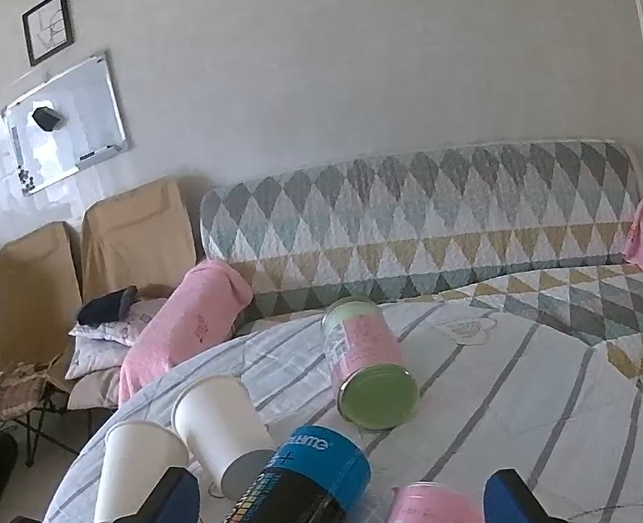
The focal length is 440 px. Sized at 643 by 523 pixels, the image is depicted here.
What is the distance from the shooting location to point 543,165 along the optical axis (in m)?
1.322

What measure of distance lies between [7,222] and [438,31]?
1925 mm

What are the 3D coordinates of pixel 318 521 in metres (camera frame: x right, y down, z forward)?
(-0.003, 0.142, 0.210)

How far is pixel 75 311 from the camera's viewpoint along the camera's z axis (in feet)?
5.200

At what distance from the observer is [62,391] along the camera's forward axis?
131.6 centimetres

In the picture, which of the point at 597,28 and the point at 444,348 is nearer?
the point at 444,348

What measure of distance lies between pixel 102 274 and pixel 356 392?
1.544m

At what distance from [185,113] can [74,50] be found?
59.5cm

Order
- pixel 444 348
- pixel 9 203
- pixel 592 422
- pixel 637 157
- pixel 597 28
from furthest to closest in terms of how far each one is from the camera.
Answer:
pixel 9 203, pixel 637 157, pixel 597 28, pixel 444 348, pixel 592 422

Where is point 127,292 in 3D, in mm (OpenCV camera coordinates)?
(-670, 82, 1411)

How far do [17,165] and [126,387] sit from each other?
1.314 meters

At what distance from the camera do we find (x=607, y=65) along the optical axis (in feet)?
4.346

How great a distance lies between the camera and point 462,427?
0.313 metres

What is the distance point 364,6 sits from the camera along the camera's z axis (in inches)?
52.99

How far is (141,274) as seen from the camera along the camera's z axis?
1.560m

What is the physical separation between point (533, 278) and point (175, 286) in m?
1.229

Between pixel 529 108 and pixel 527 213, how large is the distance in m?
0.430

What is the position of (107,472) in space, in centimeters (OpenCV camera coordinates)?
(-16.0, 14.5, 26.5)

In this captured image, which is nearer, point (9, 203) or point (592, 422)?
point (592, 422)

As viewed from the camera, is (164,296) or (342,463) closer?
(342,463)

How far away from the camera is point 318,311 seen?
138.7 centimetres

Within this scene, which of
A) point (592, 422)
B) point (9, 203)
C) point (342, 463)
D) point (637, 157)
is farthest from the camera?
point (9, 203)

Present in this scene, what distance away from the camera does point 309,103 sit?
4.805 feet
